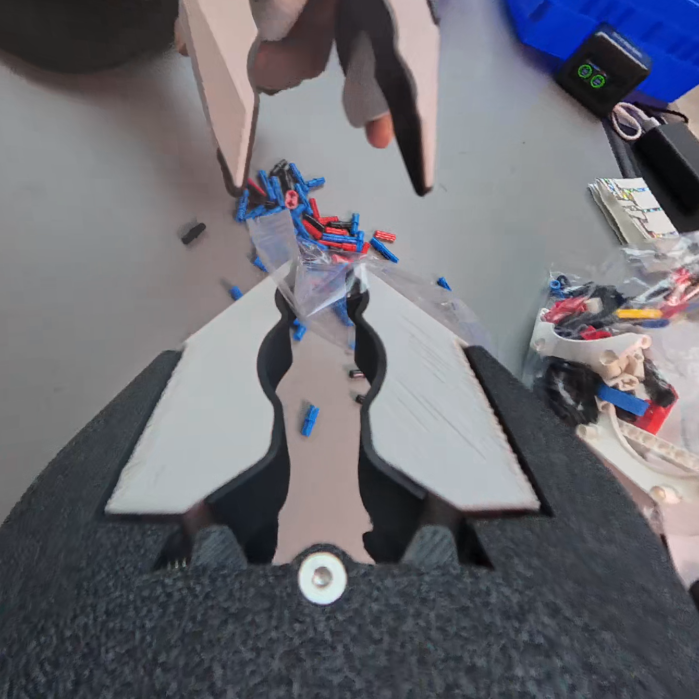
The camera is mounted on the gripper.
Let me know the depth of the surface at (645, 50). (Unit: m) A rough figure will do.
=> Around 0.49 m.
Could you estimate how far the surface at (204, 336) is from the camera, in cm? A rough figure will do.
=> Around 10 cm.
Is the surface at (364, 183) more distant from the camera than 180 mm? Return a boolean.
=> True
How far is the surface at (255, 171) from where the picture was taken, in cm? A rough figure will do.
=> The depth is 27 cm.
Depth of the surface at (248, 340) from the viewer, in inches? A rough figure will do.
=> The camera is 4 in from the surface at (248, 340).
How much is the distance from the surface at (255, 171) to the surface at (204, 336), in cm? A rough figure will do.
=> 21 cm
